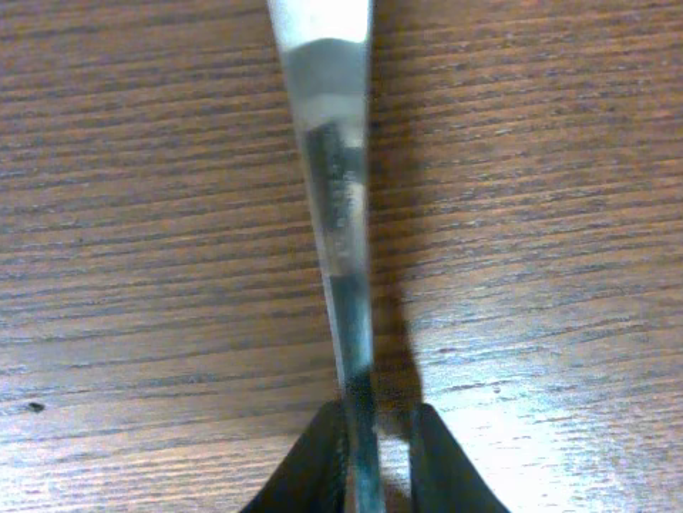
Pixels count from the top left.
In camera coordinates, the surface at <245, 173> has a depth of 3.4 inches.
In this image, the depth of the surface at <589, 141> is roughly 3.3 inches.
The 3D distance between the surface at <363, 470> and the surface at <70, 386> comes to 2.5 inches.
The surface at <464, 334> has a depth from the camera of 3.7 inches.
